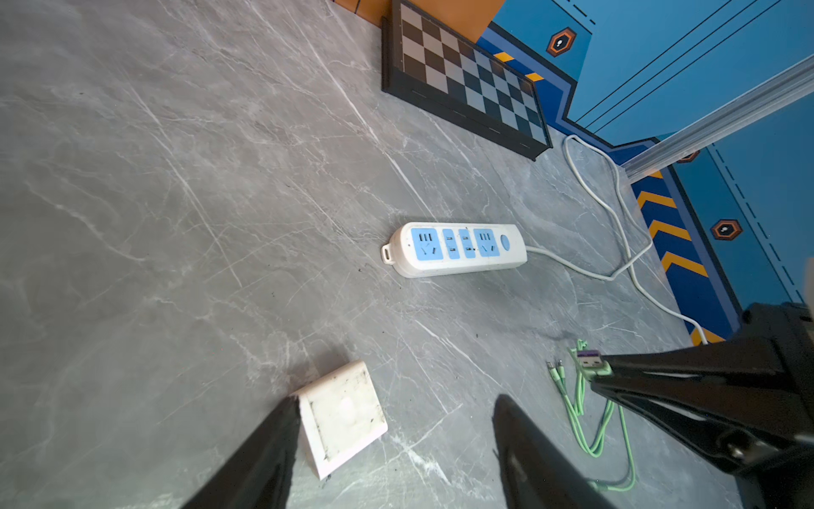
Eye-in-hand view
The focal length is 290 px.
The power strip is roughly 2.1 in across.
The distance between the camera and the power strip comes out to 11.7 in.
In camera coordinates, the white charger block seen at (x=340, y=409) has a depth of 8.1 in.
